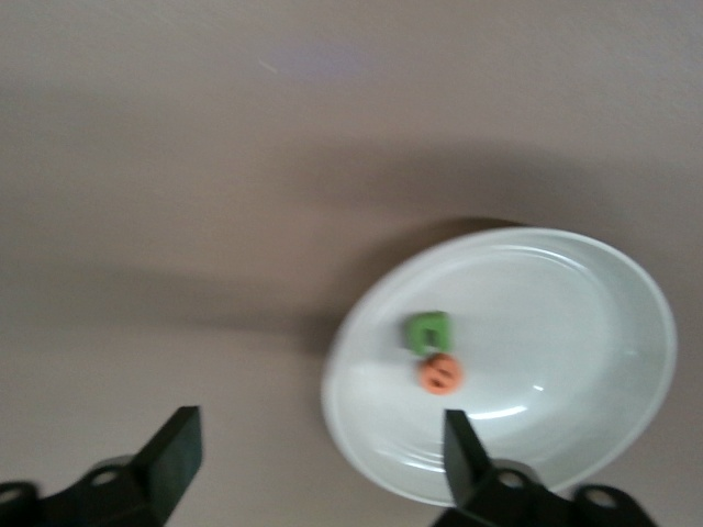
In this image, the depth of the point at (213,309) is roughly 24.5 centimeters.
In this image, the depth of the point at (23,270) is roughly 23.2 centimeters.
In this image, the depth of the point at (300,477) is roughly 30.4 centimeters.
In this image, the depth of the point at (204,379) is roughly 26.6 centimeters.
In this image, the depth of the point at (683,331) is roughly 25.9 centimeters.
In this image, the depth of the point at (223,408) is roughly 27.6 centimeters.
